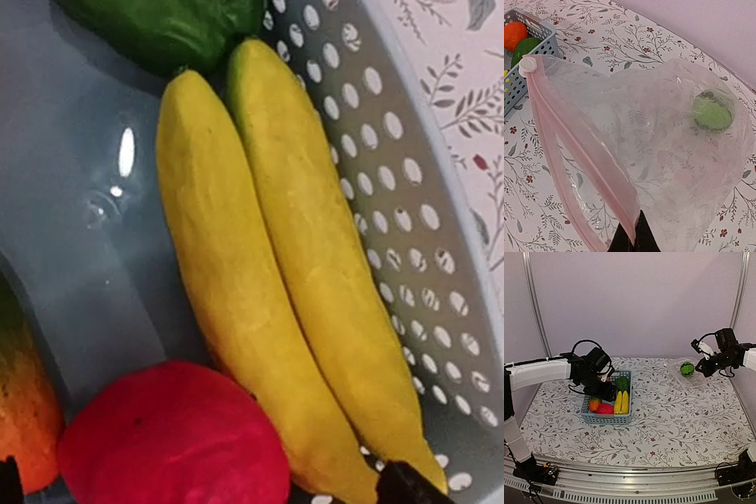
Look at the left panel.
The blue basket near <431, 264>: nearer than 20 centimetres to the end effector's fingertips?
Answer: yes
